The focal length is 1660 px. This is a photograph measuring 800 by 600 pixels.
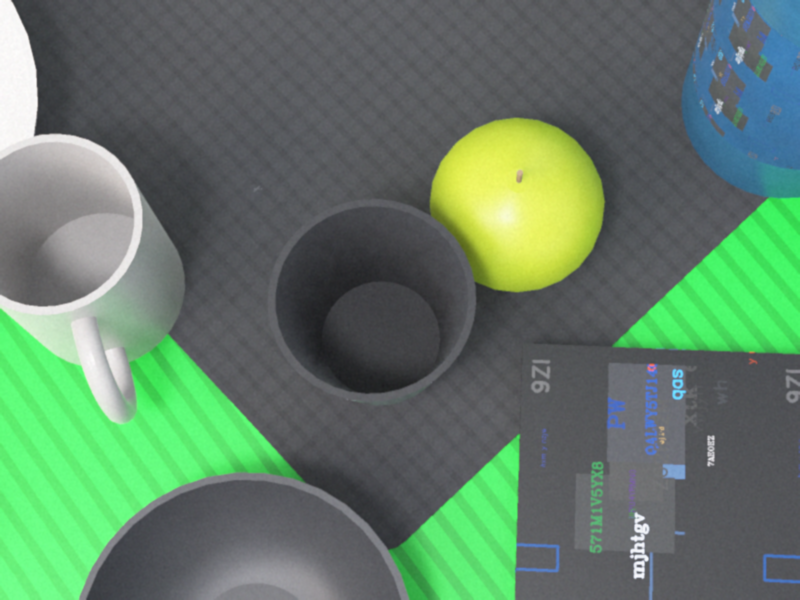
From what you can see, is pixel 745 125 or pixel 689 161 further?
pixel 689 161

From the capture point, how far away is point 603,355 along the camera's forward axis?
70.4cm

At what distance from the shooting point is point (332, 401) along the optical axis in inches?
28.20

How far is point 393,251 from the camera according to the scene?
694mm

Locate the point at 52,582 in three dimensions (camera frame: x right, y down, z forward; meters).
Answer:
(-0.147, 0.120, 0.704)

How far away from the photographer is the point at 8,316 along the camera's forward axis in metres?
0.734

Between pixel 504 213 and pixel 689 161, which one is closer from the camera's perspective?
pixel 504 213

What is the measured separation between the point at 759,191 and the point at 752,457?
11.9 cm

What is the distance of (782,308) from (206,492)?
260 mm

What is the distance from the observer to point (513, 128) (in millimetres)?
681

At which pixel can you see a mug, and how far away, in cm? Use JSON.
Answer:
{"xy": [76, 253], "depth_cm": 73.3}

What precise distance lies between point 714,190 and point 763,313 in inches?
2.31

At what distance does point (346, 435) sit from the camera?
71.2cm

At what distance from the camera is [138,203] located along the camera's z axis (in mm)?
637

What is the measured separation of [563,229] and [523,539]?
13.0cm

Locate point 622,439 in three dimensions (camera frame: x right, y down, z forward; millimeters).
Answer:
(93, 58, 695)

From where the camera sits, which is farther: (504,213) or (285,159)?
(285,159)

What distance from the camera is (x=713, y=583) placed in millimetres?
680
